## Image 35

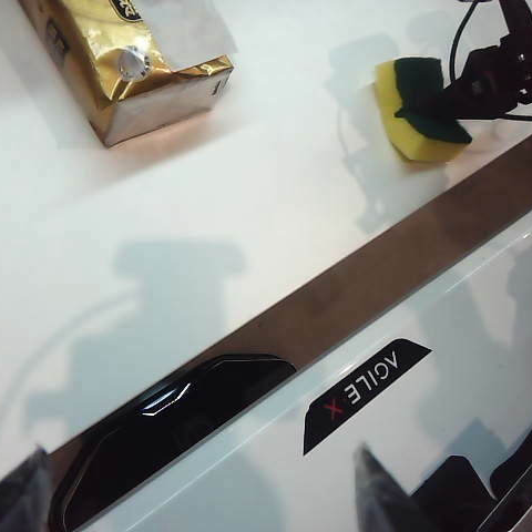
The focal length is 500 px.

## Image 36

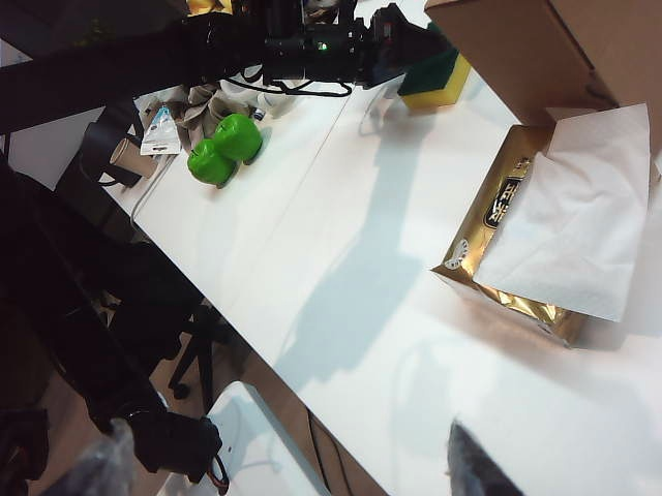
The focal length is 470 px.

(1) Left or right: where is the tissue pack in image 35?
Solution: left
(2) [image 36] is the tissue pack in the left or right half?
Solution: right
